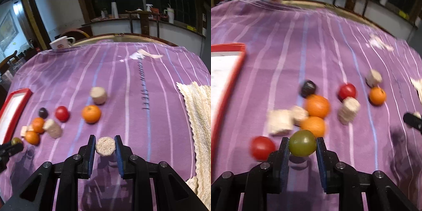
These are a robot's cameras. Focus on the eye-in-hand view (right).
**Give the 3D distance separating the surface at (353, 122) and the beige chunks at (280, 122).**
approximately 11.3 cm

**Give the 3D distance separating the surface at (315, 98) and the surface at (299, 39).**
approximately 19.9 cm

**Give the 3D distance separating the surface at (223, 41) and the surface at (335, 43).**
approximately 28.7 cm

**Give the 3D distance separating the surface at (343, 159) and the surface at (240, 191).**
approximately 13.8 cm

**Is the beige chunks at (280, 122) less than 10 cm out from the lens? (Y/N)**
N

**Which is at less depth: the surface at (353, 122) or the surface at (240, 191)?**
the surface at (240, 191)

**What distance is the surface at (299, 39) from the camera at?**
approximately 28.9 cm

